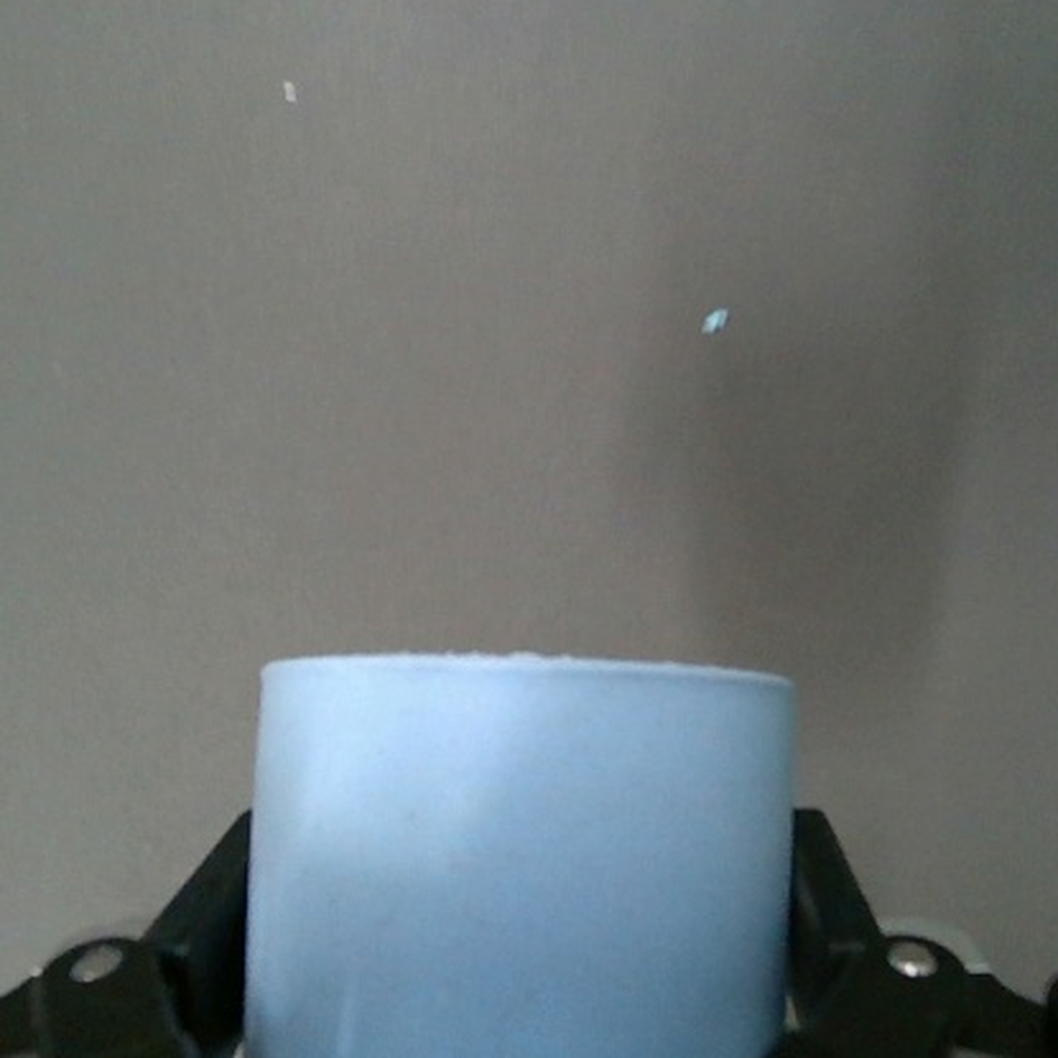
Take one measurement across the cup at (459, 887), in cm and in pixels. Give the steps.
Physical size ≈ 6.4 cm
Opposite edges: (251, 887), (786, 887)
Apparent size = 786 - 251 = 535 px
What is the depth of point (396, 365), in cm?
30.8
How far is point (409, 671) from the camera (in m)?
0.10
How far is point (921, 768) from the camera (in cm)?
30.9
